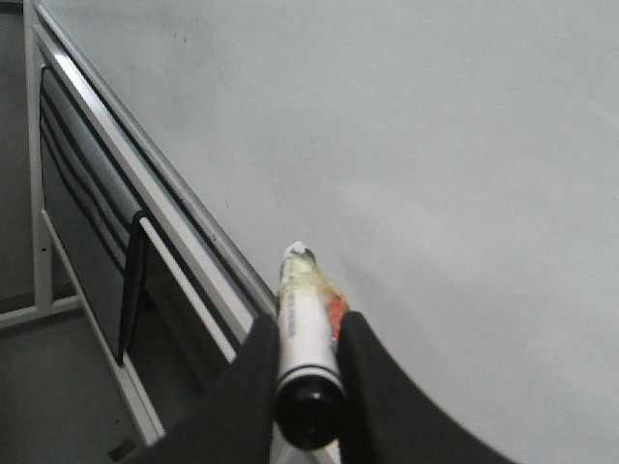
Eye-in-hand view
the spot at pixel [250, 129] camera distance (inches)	13.7
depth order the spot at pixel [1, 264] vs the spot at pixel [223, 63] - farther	spot at pixel [1, 264]
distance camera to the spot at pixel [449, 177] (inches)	9.0
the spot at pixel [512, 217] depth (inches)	8.2
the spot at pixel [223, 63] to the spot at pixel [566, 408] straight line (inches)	12.2
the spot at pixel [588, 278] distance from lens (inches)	7.4
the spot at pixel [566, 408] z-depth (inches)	8.1
